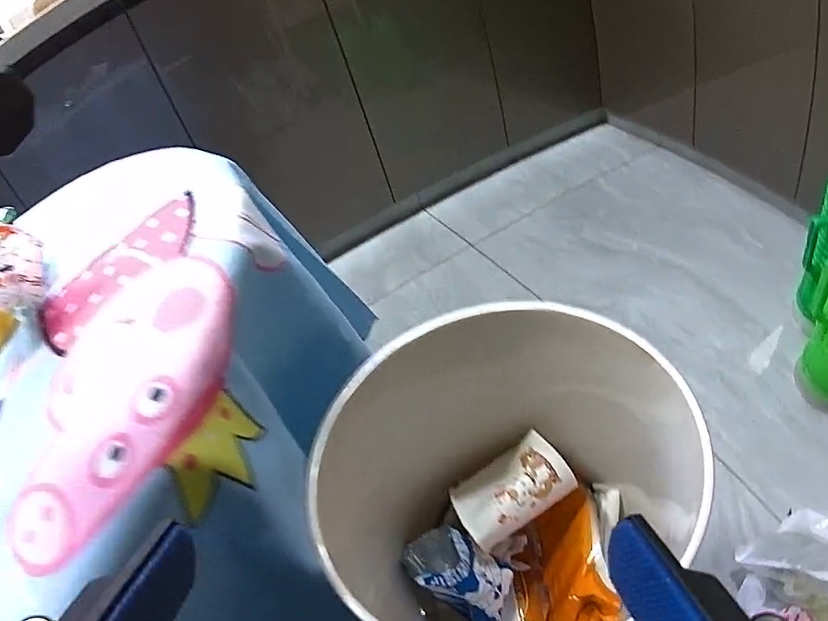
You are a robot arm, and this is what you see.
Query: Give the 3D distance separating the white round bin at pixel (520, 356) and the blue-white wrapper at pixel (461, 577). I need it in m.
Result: about 0.149 m
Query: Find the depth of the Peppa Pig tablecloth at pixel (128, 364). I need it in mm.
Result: about 194 mm
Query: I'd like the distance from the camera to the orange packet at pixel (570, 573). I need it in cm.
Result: about 32.8 cm
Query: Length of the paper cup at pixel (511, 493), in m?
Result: about 0.083 m
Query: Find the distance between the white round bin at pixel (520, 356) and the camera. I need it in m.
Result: about 0.309 m
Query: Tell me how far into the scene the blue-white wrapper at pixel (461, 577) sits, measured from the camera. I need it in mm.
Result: about 318 mm
